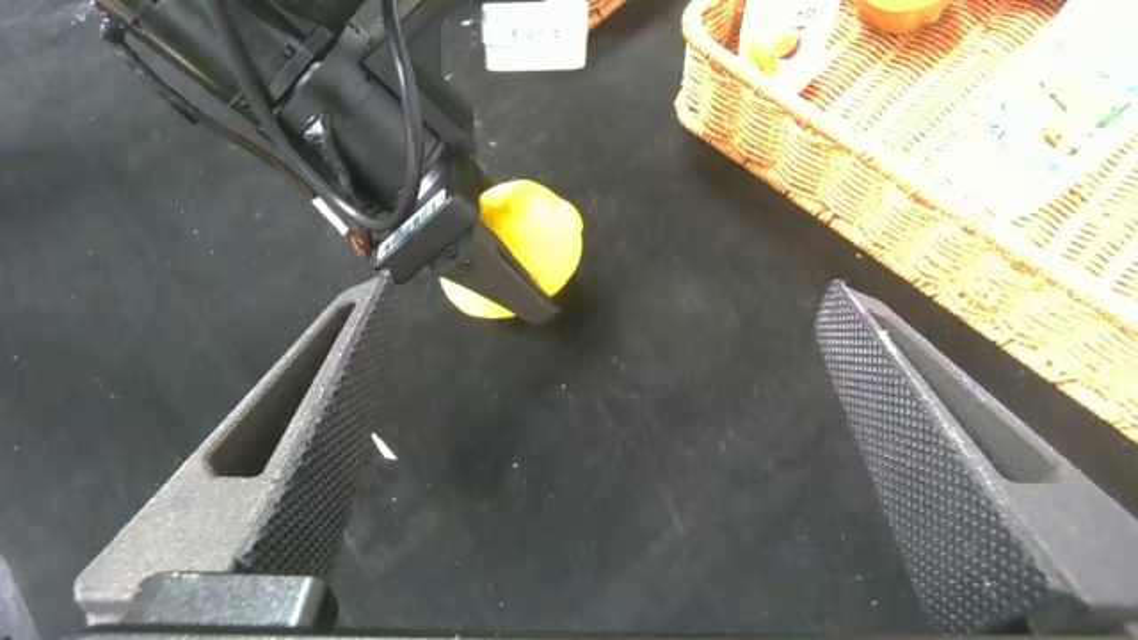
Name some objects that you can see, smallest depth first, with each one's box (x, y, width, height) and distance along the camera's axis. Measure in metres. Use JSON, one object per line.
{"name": "wicker basket", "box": [676, 0, 462, 441], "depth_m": 0.251}
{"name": "white plastic packet", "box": [928, 0, 210, 219], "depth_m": 0.279}
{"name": "white plastic packet", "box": [738, 0, 103, 94], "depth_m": 0.335}

